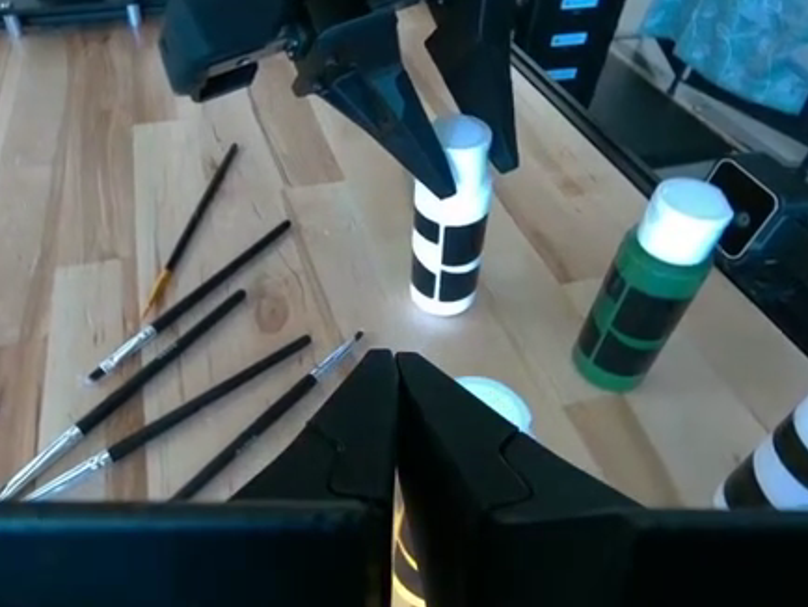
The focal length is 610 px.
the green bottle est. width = 33 mm.
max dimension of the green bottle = 101 mm.
